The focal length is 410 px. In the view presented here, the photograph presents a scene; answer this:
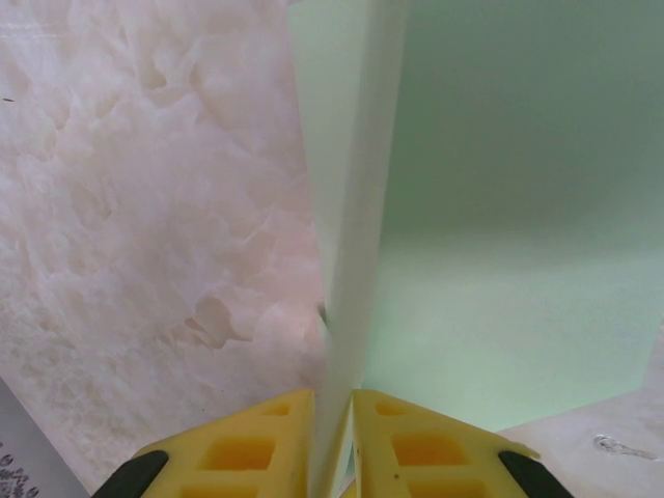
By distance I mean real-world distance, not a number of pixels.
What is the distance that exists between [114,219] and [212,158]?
8.4cm

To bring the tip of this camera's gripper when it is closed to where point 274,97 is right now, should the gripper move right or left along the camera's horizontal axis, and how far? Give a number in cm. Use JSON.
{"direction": "left", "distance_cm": 1.8}

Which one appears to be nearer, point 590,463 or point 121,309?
point 590,463

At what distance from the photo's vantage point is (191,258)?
17.8 centimetres

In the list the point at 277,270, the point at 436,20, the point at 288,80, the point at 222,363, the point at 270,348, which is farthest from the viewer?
the point at 222,363

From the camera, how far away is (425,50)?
3.72 inches

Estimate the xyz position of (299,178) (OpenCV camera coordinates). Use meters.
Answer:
(-0.010, -0.024, 0.129)

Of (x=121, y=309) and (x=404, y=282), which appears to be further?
(x=121, y=309)

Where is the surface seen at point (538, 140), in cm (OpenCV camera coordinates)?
(4.6, -2.5, 9.1)

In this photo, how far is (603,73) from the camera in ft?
0.26

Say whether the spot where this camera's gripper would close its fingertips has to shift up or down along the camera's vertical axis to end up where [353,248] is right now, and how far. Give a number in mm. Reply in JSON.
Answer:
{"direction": "up", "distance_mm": 37}

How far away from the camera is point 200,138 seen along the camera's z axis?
0.14 metres

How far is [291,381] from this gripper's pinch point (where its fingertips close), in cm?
9.3

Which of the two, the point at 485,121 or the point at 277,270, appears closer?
the point at 485,121

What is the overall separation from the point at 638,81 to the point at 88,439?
1.671 feet

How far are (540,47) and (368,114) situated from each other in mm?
42

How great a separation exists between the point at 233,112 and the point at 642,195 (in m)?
0.11

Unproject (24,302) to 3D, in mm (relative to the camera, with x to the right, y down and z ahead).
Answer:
(-249, 40, 325)

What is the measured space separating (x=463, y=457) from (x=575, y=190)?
0.06 meters

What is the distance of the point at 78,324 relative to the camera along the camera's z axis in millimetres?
285

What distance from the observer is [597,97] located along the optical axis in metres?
0.08

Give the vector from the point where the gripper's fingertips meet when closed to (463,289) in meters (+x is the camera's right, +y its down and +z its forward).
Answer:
(0.036, -0.025, 0.021)

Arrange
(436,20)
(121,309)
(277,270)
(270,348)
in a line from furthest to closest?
(121,309) → (270,348) → (277,270) → (436,20)

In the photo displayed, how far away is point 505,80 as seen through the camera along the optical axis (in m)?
0.09

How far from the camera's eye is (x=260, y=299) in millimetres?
166

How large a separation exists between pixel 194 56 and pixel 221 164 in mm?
35

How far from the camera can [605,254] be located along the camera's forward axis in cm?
9.4
